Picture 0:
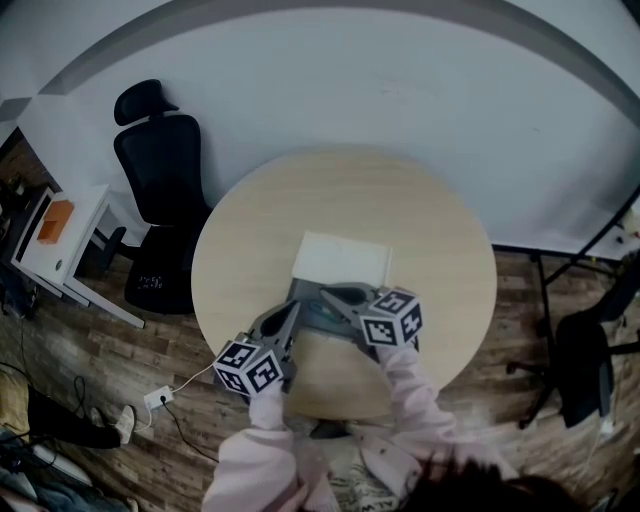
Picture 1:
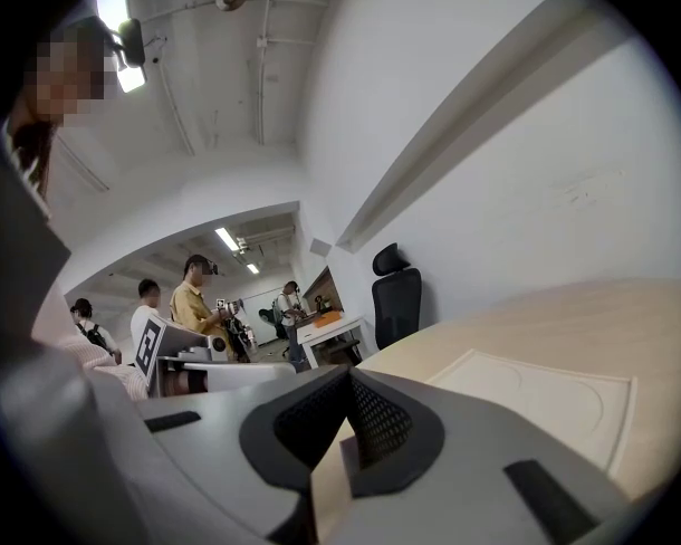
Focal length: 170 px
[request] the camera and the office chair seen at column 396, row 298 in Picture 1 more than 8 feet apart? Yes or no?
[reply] no
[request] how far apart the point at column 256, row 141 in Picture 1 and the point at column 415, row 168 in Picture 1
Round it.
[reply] 7 feet
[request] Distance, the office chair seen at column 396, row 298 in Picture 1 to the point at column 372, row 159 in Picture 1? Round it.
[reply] 3 feet
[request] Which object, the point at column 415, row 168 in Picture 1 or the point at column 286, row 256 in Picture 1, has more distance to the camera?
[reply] the point at column 286, row 256 in Picture 1
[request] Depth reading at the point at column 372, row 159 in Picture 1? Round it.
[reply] 3 feet
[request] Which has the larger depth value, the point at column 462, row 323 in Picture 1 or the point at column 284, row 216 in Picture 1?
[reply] the point at column 284, row 216 in Picture 1
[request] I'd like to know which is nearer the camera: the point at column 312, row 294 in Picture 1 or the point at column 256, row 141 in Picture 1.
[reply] the point at column 256, row 141 in Picture 1
